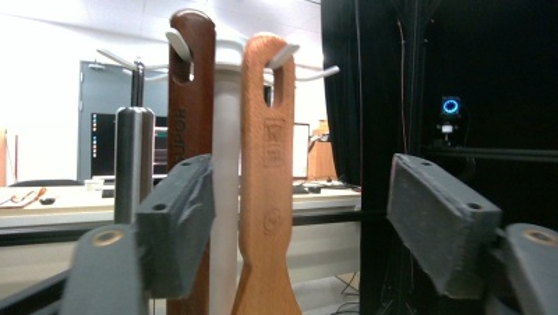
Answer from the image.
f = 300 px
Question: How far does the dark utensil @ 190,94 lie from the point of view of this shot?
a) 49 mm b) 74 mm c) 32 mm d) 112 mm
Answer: d

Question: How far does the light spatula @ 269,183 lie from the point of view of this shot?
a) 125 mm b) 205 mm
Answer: a

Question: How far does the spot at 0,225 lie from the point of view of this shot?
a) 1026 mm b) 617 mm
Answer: a

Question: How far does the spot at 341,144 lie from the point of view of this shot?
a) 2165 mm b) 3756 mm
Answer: a

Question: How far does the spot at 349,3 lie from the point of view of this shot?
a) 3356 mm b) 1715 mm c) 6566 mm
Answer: b

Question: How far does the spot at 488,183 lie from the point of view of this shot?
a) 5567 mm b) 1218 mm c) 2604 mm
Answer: b

